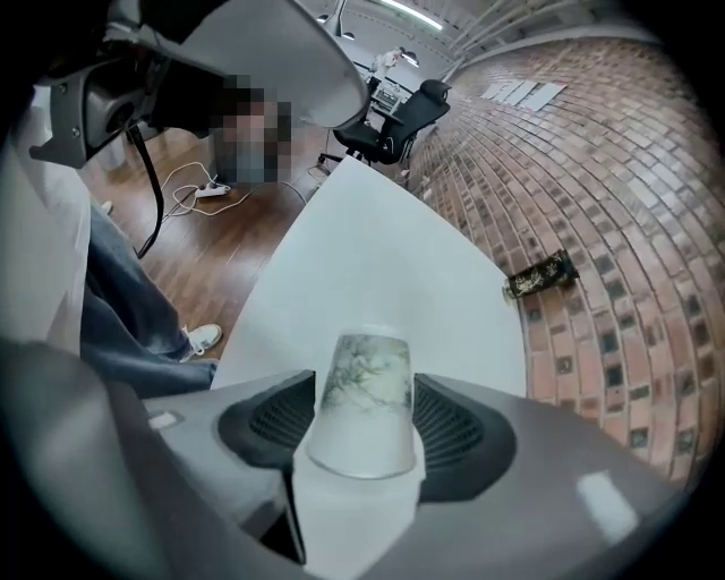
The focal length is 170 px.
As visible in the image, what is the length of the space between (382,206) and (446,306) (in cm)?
19.6

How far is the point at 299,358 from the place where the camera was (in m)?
0.142

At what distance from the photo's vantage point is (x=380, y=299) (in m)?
0.204

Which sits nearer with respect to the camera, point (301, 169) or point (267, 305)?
point (267, 305)

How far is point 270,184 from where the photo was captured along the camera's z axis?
1069 mm

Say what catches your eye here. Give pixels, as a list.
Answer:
- office chair [398,120]
- marbled paper cup [365,378]

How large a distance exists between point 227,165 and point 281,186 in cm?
48.8

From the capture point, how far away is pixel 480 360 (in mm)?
257

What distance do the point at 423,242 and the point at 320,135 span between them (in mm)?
2344

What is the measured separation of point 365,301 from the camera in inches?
7.64

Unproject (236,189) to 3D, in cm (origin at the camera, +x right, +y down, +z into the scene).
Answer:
(-88.9, -67.9, 92.7)

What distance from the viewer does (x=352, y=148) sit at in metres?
1.122

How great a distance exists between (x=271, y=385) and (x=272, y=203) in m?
1.268

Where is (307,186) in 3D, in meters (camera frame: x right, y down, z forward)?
(-0.458, -0.818, 1.228)

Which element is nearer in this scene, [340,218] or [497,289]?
[340,218]

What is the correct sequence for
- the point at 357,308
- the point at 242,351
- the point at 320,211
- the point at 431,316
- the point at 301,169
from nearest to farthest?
the point at 242,351, the point at 357,308, the point at 320,211, the point at 431,316, the point at 301,169

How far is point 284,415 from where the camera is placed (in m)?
0.078

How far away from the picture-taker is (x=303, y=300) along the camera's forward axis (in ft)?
0.534
